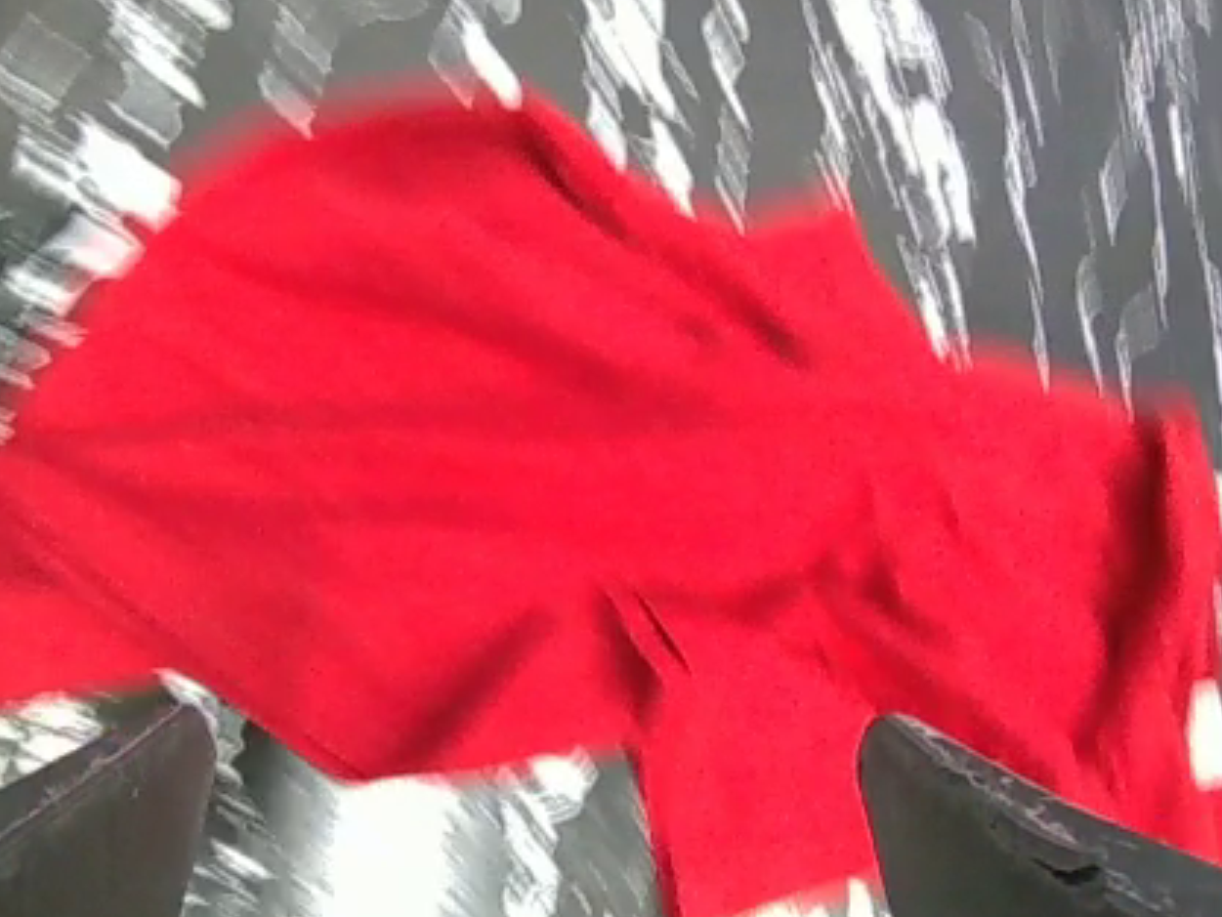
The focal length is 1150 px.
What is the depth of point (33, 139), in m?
0.332
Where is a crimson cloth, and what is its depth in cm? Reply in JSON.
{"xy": [470, 455], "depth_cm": 36.2}
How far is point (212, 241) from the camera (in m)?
0.341
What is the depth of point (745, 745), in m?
0.381
